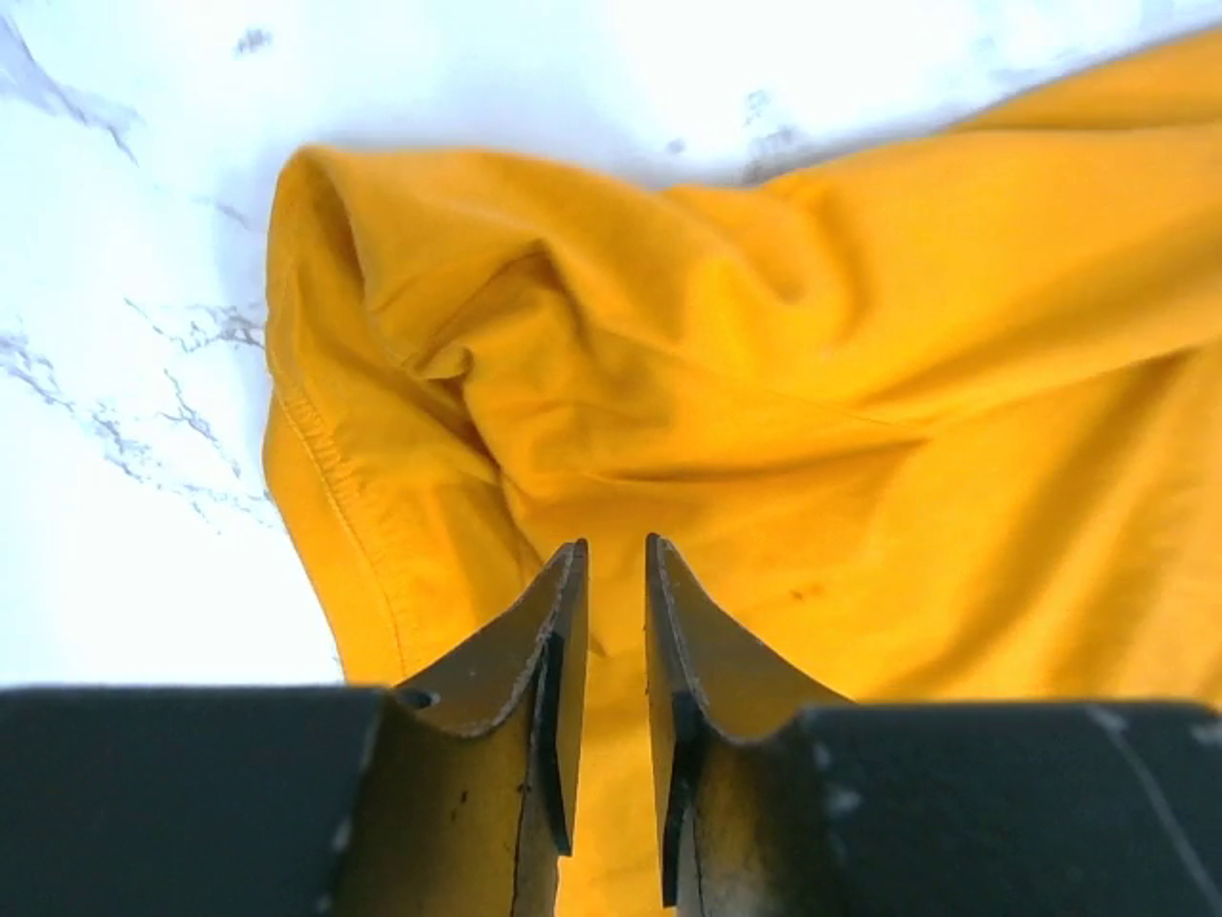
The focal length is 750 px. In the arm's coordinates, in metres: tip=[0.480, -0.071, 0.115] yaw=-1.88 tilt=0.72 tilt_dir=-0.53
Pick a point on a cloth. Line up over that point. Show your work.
Cloth: pixel (902, 381)
Where the gripper would land: (565, 472)
Error right in the image ≈ 0.117 m
Error up in the image ≈ 0.025 m
Image right, in the arm's axes = (cos(yaw), sin(yaw)) = (cos(-1.88), sin(-1.88)) = (-0.304, -0.953)
Image up, in the arm's axes = (-sin(yaw), cos(yaw)) = (0.953, -0.304)
Move = error right · image right + error up · image up = 0.117 · (-0.304, -0.953) + 0.025 · (0.953, -0.304) = (-0.012, -0.119) m
New position = tip + move = (0.480, -0.071) + (-0.012, -0.119) = (0.468, -0.190) m
Length of the move = √((-0.012)² + (-0.119)²) = 0.120 m
Lined up before the move (within 0.02 m)? 0.120 ≥ 0.02, so no
